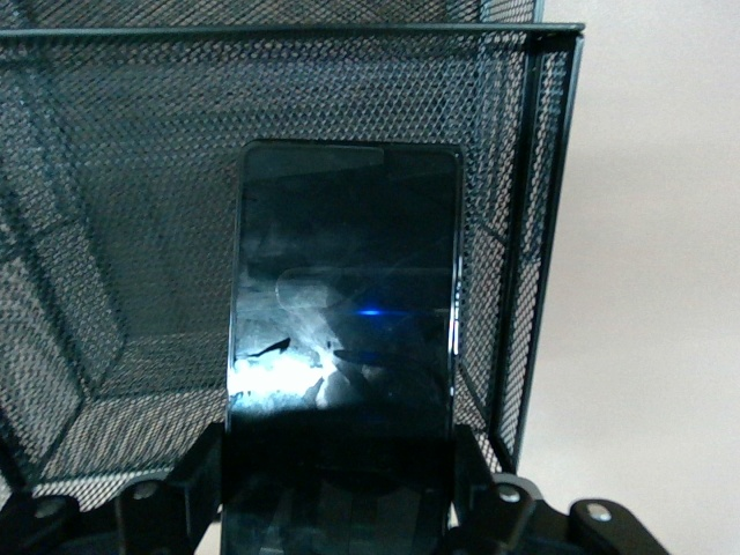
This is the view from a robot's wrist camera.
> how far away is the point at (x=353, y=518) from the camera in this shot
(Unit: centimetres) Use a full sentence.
The range from the camera to the point at (x=353, y=518) is 14.0 cm.
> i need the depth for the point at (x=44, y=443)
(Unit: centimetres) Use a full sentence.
The camera sees the point at (x=44, y=443) at a depth of 22.8 cm.
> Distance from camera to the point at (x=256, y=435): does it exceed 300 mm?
nope
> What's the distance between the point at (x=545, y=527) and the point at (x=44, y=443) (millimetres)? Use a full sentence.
Measured point to point, the point at (x=545, y=527) and the point at (x=44, y=443) are 244 mm apart.
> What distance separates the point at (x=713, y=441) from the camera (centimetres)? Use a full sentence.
Seen from the camera, the point at (x=713, y=441) lies at a depth of 46.5 cm.
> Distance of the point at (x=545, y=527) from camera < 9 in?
yep
